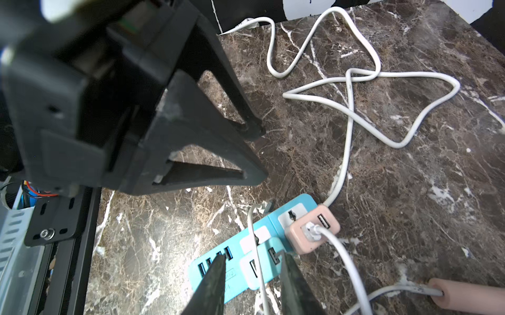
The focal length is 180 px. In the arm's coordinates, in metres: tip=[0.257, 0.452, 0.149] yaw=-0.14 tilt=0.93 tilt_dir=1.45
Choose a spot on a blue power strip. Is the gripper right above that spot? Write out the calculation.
Blue power strip: at (235, 247)
Where the gripper would land: (253, 261)
Offset right in the picture ≈ -0.020 m
Offset up in the picture ≈ 0.011 m
Picture right, in the arm's axes = (cos(yaw), sin(yaw)) = (cos(-0.14), sin(-0.14)) = (0.990, -0.140)
Picture up, in the arm's axes = (-sin(yaw), cos(yaw)) = (0.140, 0.990)
Move = offset right · picture right + offset up · picture up = -0.020 · (0.990, -0.140) + 0.011 · (0.140, 0.990) = (-0.018, 0.014) m
Goal = tip + move = (0.257, 0.452) + (-0.018, 0.014) = (0.239, 0.466) m
Length of the move = √((-0.018)² + 0.014²) = 0.023 m
Lined up (within 0.02 m)? 0.023 ≥ 0.02, so no
